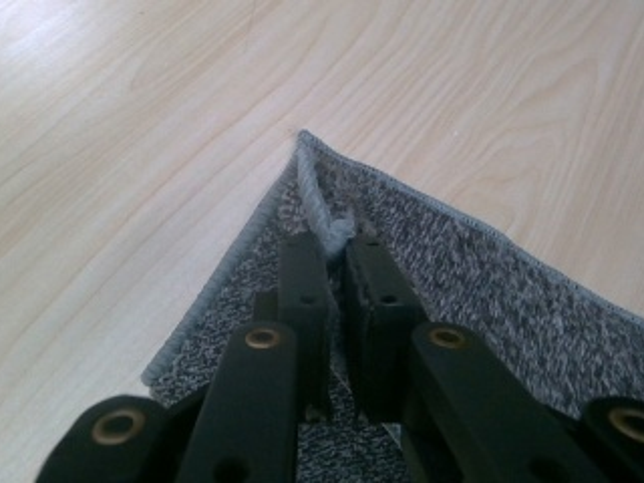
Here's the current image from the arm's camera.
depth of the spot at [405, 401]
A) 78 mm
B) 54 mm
A
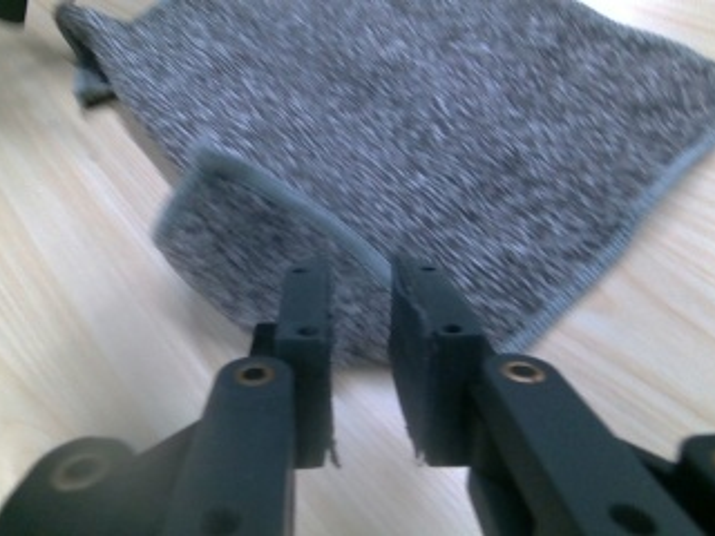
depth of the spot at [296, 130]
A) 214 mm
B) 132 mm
A
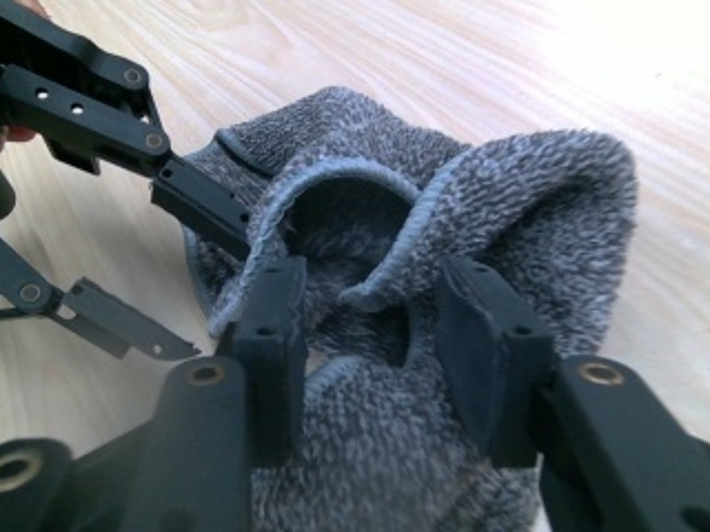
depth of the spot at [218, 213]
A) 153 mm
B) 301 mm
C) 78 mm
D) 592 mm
A
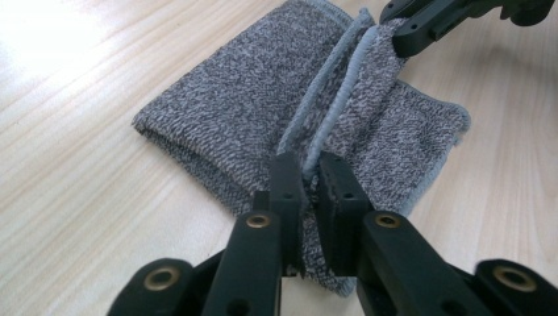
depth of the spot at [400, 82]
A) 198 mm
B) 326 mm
A
